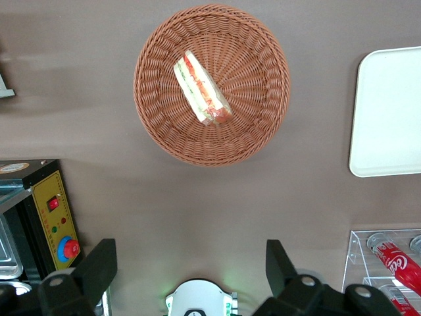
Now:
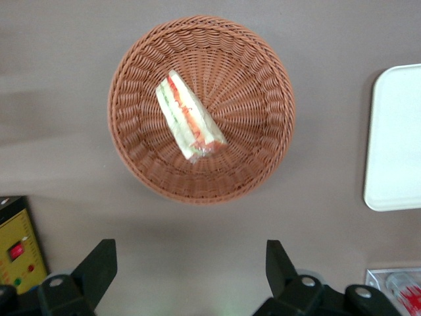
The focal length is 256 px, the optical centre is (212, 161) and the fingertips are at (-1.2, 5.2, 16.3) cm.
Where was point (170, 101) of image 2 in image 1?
[186, 76]
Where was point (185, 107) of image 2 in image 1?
[199, 80]
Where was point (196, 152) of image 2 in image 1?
[208, 116]
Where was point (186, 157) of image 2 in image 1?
[199, 120]
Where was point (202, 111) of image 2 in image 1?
[213, 84]
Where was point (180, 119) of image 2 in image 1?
[195, 90]
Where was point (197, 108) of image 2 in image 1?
[208, 82]
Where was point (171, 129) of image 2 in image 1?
[187, 99]
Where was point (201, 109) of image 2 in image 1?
[212, 82]
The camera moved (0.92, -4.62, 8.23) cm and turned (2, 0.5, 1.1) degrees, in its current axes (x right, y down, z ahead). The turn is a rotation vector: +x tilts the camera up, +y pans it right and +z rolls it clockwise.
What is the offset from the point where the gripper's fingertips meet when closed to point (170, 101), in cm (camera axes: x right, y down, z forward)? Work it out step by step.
Same point in image 1: (186, 76)
Lens distortion: small
Corrected for the turn = (186, 76) rotated by (-2, -0.5, -1.1) degrees = (183, 86)
Parallax in y = 86 - 101 = -15 px
Pixels from centre = 86 - 161 = -75 px
Depth = (focal length * move down - pixels from centre * move ahead) / parallax = (256 * (-4.62) - (-75) * 8.23) / (-15) = (-1182.72 - (-617.25)) / (-15) = -565.47 / (-15) = 37.7 cm
Right of the camera = (x - centre x) * depth / focal length = (170 - 212) * 37.7 / 256 = -6.2 cm
Down from the camera = (y - centre y) * depth / focal length = (101 - 161) * 37.7 / 256 = -8.8 cm
Offset = (right, down, depth) - fingertips = (-6.2, -8.8, 37.7) - (-1.2, 5.2, 16.3) = (-5.0, -14.0, 21.4) cm
Is that point where the fingertips would close? no
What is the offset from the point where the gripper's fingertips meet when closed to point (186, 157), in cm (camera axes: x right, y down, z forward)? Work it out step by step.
Same point in image 1: (199, 120)
Lens distortion: small
Corrected for the turn = (199, 120) rotated by (-2, -0.5, -1.1) degrees = (196, 129)
Parallax in y = 129 - 157 = -28 px
Pixels from centre = 129 - 161 = -32 px
Depth = (focal length * move down - pixels from centre * move ahead) / parallax = (256 * (-4.62) - (-32) * 8.23) / (-28) = (-1182.72 - (-263.36)) / (-28) = -919.36 / (-28) = 32.8 cm
Right of the camera = (x - centre x) * depth / focal length = (186 - 212) * 32.8 / 256 = -3.3 cm
Down from the camera = (y - centre y) * depth / focal length = (157 - 161) * 32.8 / 256 = -0.5 cm
Offset = (right, down, depth) - fingertips = (-3.3, -0.5, 32.8) - (-1.2, 5.2, 16.3) = (-2.1, -5.7, 16.5) cm
Is that point where the fingertips would close? no
